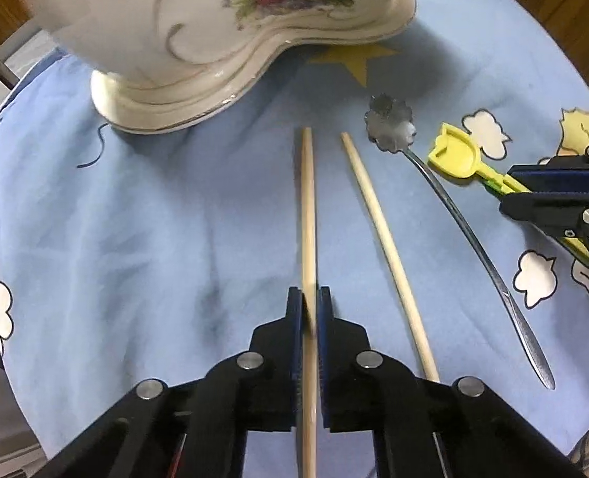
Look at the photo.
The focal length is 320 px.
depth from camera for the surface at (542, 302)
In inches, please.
4.9 in
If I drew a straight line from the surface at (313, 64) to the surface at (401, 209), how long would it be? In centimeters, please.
8.8 cm
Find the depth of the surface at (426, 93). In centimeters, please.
14.9 cm
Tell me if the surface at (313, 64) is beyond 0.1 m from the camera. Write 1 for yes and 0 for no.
1
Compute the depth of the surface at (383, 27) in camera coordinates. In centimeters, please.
13.1 cm
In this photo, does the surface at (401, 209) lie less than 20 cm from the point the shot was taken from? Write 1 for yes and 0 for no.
1
